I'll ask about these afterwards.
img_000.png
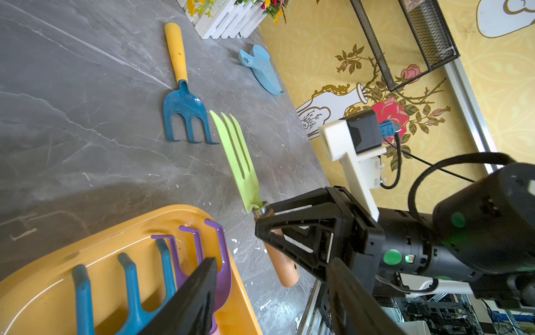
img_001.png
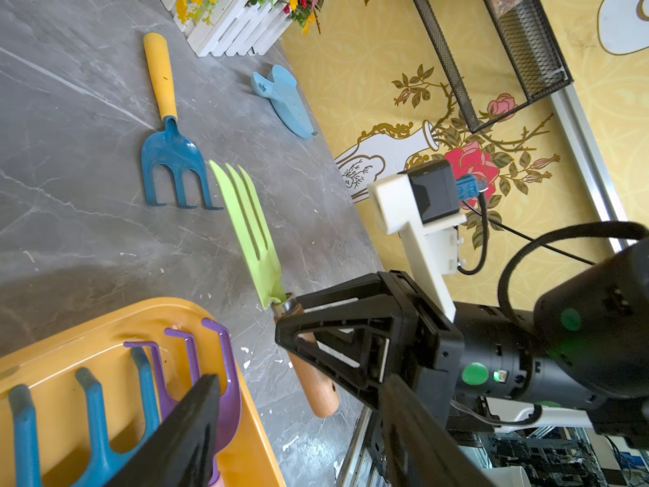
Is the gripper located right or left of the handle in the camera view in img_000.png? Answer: Right
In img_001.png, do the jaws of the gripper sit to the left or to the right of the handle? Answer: Right
